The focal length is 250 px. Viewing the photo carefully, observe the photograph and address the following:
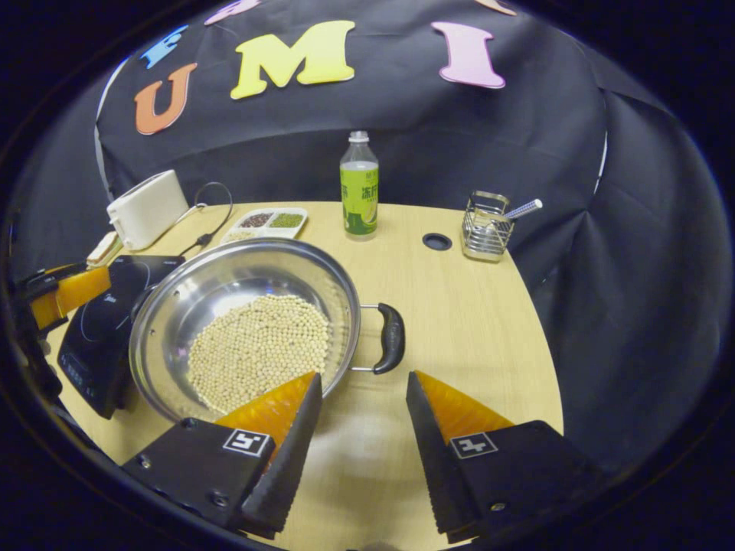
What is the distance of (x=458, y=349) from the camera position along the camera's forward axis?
27.9 cm

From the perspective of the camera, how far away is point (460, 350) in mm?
277

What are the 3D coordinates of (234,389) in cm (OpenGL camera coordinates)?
(-15.0, -14.5, -21.9)

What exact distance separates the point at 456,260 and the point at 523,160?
46.5 cm

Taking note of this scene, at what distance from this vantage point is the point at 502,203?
0.402 metres

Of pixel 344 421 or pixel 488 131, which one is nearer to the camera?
pixel 344 421

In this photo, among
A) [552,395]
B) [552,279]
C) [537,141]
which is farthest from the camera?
[552,279]

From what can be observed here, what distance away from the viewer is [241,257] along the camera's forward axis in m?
0.308

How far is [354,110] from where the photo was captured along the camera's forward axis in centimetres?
49.6

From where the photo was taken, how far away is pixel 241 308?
0.313 meters

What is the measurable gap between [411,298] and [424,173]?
18.12 inches

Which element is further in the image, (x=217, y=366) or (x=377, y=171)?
(x=377, y=171)

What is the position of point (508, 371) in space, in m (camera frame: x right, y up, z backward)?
(0.176, -0.134, -0.247)

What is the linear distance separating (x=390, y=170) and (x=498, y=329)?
537 millimetres

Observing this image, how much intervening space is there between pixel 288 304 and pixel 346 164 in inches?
10.24

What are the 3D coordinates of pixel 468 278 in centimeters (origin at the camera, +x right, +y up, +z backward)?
(16.5, -0.6, -38.0)

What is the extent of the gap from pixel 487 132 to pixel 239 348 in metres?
0.759

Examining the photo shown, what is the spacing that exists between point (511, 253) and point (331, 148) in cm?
70.9

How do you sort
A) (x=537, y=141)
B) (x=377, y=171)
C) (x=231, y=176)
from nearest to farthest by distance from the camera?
(x=377, y=171) → (x=537, y=141) → (x=231, y=176)

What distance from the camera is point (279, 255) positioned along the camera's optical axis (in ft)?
1.023

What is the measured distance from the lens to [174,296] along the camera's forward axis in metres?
0.256

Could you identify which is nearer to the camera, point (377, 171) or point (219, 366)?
point (219, 366)

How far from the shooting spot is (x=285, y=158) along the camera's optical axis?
0.594 m
